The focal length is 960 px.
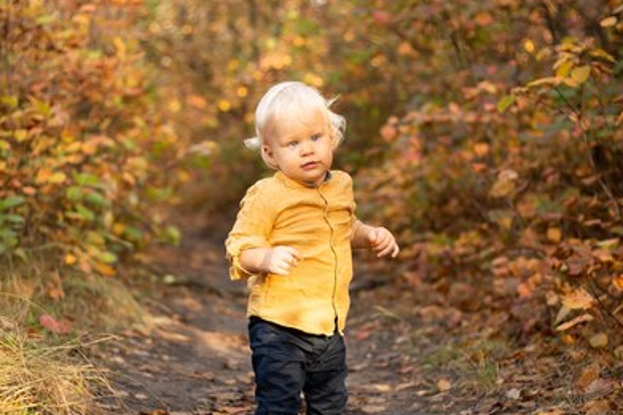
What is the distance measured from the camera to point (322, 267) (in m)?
3.98

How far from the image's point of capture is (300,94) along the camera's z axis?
3872mm

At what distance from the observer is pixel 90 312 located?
6092 millimetres

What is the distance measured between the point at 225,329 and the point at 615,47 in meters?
3.49

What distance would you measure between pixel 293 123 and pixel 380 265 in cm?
549

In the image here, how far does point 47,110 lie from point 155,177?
3239 mm

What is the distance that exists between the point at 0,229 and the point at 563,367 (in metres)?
3.34

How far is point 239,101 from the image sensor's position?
45.9 ft

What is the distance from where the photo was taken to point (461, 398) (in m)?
5.03

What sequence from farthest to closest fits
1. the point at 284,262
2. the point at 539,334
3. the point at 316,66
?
the point at 316,66, the point at 539,334, the point at 284,262

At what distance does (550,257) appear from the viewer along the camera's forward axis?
5.38m

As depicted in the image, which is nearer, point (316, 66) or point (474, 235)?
point (474, 235)

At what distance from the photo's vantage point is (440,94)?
9.15 meters

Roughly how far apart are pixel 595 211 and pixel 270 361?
3.26 meters

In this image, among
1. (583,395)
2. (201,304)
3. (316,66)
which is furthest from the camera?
(316,66)

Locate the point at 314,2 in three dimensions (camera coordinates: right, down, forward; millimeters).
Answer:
(46, -3125, 14764)

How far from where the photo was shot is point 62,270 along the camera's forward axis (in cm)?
632

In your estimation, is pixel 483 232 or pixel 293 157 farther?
pixel 483 232

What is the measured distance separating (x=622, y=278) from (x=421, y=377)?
1.59 m

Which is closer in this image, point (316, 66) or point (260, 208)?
point (260, 208)

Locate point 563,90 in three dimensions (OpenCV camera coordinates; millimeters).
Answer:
(1706, -792, 6564)

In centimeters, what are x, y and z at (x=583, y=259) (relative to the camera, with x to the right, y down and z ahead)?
(136, 26, 481)

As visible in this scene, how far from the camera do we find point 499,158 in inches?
297
